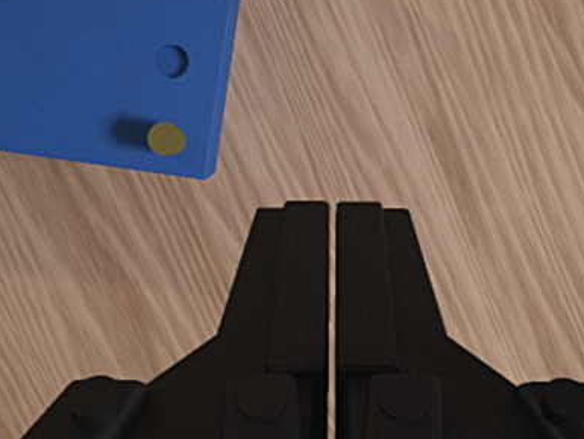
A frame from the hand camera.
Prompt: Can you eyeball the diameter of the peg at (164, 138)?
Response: Approximately 1.0 cm.

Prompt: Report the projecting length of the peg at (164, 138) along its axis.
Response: Approximately 1.6 cm.

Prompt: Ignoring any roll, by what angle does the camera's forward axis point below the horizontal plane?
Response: Approximately 83°.

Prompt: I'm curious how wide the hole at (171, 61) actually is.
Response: Approximately 1.1 cm.

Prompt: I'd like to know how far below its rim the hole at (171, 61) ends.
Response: Approximately 0.4 cm.

